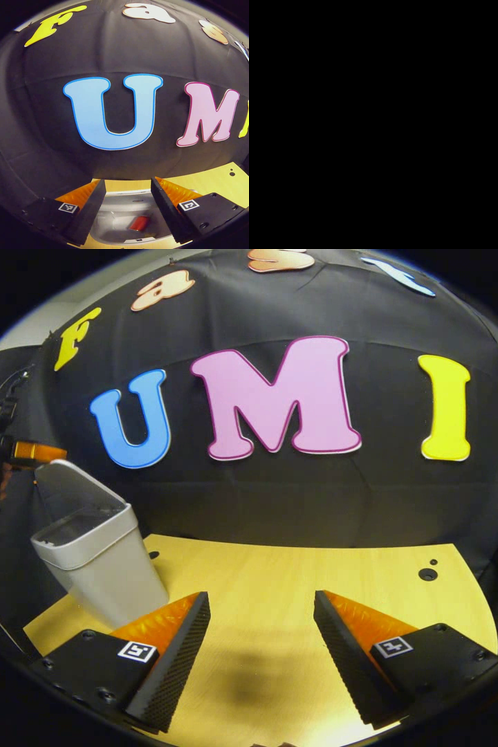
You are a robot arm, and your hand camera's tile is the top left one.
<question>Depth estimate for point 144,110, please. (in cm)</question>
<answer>approximately 37.4 centimetres</answer>
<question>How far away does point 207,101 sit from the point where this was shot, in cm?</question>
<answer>approximately 35.1 centimetres</answer>
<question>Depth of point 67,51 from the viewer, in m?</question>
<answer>approximately 0.276 metres</answer>
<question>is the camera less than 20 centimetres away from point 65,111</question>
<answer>nope</answer>
